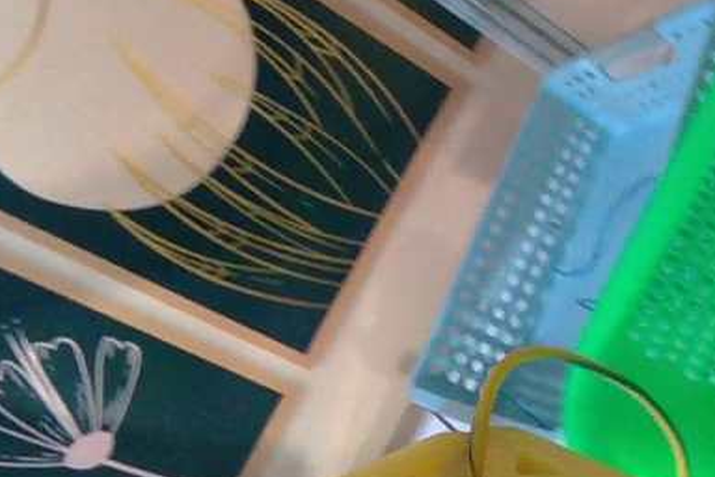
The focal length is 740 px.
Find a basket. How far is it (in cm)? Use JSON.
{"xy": [591, 153], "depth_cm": 63.6}
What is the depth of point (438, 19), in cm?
75.4
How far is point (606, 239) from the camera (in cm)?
57.0
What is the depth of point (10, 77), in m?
0.62
